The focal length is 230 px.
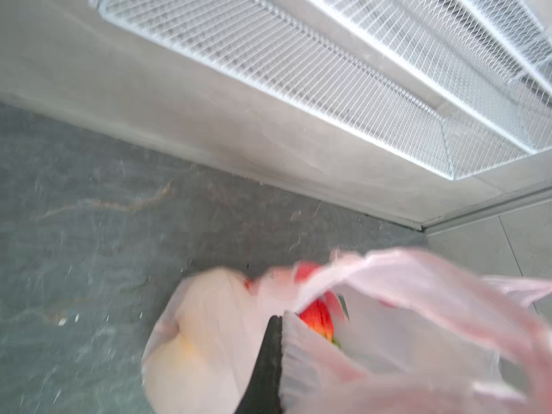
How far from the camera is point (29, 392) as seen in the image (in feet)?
0.931

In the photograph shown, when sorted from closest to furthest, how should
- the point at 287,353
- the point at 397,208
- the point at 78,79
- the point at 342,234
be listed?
the point at 287,353 → the point at 78,79 → the point at 342,234 → the point at 397,208

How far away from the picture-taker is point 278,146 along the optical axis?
1.505 ft

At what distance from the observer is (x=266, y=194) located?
20.14 inches

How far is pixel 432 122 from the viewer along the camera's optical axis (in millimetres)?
325

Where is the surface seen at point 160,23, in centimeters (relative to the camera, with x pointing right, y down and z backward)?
(-8.7, -13.0, -17.3)

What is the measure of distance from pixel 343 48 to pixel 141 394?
1.608 ft

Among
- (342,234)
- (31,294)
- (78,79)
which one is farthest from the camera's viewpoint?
(342,234)

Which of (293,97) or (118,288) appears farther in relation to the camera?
(118,288)

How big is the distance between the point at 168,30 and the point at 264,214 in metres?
0.352

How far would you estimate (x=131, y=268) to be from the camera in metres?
0.362

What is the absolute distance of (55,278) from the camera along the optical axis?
32.3 centimetres

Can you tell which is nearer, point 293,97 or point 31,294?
point 293,97

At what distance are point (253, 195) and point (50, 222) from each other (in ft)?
1.033

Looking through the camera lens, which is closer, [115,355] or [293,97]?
[293,97]

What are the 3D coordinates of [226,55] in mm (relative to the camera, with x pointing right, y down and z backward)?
(-41, -119, -190)

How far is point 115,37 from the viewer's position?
0.954 ft

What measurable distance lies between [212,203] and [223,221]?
1.54 inches

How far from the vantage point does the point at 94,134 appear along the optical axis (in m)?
0.398

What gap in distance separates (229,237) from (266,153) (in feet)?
0.575

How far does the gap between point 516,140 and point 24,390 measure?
59.8cm

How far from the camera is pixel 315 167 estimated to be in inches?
20.33

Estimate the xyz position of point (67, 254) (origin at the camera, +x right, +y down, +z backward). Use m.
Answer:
(-0.289, 0.062, -0.335)
